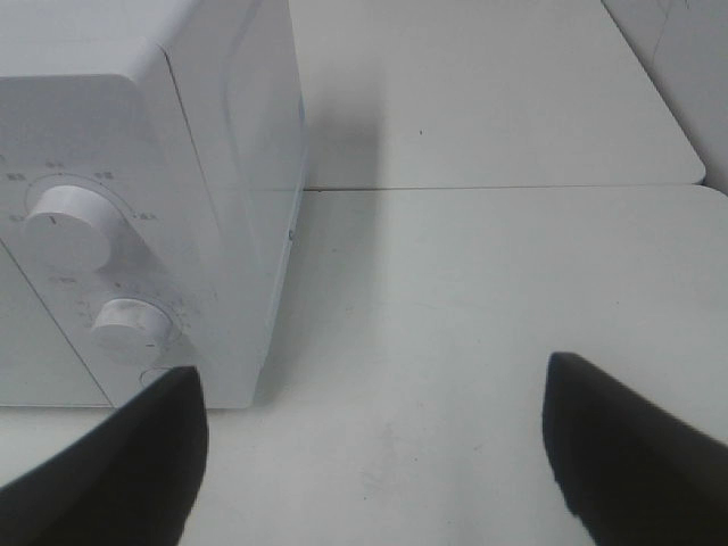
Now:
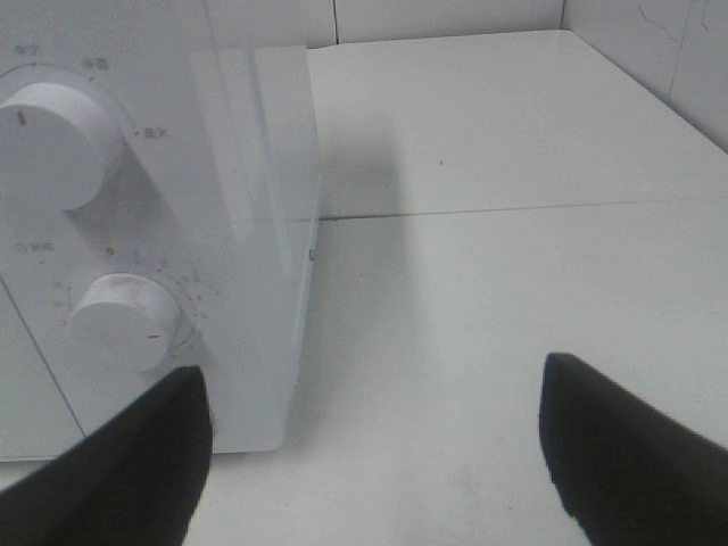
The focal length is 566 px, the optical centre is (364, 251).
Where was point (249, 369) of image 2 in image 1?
[224, 359]
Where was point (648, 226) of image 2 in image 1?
[592, 213]
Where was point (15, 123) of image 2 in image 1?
[49, 223]
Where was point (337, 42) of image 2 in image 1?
out of view
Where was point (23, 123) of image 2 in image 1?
[54, 223]
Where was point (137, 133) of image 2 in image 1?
[134, 216]
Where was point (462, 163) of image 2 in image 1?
[441, 133]
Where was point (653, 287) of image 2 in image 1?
[578, 275]
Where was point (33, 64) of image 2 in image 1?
[57, 173]
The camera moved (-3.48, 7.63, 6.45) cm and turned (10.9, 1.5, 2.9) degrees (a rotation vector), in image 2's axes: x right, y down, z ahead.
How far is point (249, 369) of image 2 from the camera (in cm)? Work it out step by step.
Match in image 1: (224, 359)
Lens distortion: small
With the camera's turn undone = (224, 359) rotated by (-10.9, -1.5, -2.9) degrees = (208, 485)
Shift in y = 485 − 369 = 116 px
Pixels from centre = 485 − 251 = 234 px
Depth = (focal length × move down − pixels from centre × move ahead) / shift = (566 × 7.63 − 234 × 6.45) / 116 = (4318.58 − 1509.3) / 116 = 2809.28 / 116 = 24.2 cm
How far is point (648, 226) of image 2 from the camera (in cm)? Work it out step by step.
Match in image 1: (592, 213)
Lens distortion: small
With the camera's turn undone = (592, 213) rotated by (-10.9, -1.5, -2.9) degrees = (576, 310)
Shift in y = 310 − 226 = 84 px
Pixels from centre = 310 − 251 = 59 px
Depth = (focal length × move down − pixels from centre × move ahead) / shift = (566 × 7.63 − 59 × 6.45) / 84 = (4318.58 − 380.55) / 84 = 3938.03 / 84 = 46.9 cm
